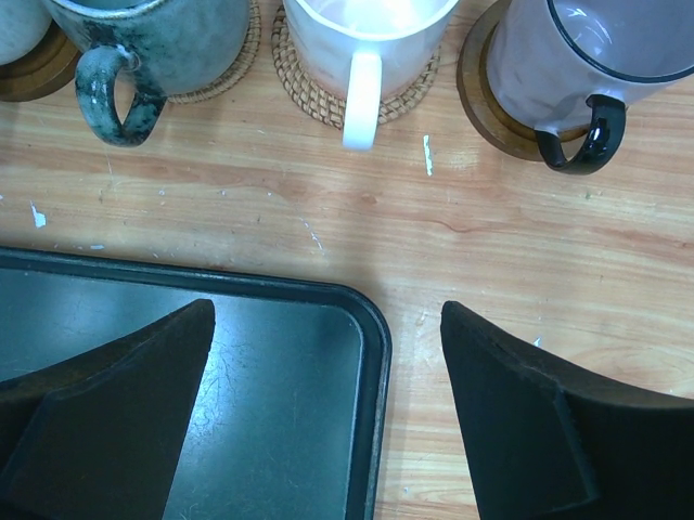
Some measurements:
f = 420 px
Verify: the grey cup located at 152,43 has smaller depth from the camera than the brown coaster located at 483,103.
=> Yes
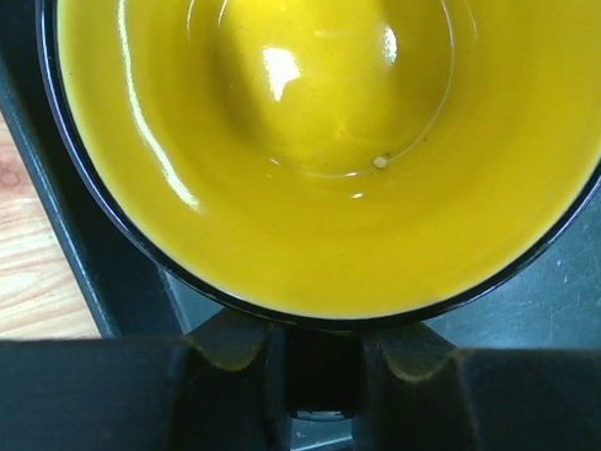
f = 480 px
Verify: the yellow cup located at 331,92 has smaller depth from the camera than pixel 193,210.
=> No
